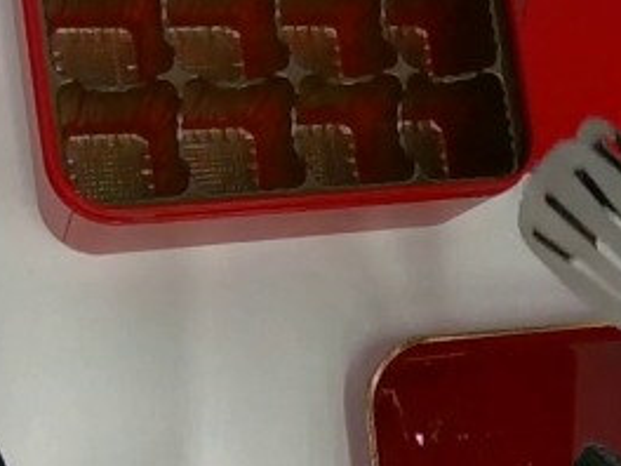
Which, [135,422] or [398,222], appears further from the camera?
[398,222]

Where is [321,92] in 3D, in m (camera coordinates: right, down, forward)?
(0.004, -0.053, 0.367)

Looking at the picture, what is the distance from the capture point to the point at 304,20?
38.9cm

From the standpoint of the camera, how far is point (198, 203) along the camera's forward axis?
317 mm

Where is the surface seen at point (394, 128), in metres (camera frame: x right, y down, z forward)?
(0.033, -0.040, 0.373)

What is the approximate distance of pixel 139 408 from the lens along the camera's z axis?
348 millimetres

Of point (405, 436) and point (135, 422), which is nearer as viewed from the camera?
point (135, 422)

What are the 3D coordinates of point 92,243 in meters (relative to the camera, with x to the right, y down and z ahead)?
(-0.079, 0.004, 0.340)

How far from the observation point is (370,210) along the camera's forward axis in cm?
35.3

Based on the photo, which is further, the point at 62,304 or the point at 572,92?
the point at 572,92

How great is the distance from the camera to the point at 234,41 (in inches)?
15.00

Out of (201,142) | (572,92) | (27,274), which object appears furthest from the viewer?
(572,92)

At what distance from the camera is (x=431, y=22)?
0.40 metres

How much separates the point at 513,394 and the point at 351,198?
0.12 metres

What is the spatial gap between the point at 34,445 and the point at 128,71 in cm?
14.8

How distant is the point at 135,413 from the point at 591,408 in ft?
0.66

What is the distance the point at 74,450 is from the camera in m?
0.34

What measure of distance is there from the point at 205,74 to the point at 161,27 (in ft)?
0.08

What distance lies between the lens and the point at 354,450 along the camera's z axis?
1.217 feet

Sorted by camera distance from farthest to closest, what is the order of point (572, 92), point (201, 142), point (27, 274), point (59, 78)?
point (572, 92) > point (201, 142) > point (27, 274) > point (59, 78)

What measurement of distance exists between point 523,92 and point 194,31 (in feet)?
0.43

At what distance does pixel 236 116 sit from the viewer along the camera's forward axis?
0.37 metres

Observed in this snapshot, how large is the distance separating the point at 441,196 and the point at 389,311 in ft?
0.21
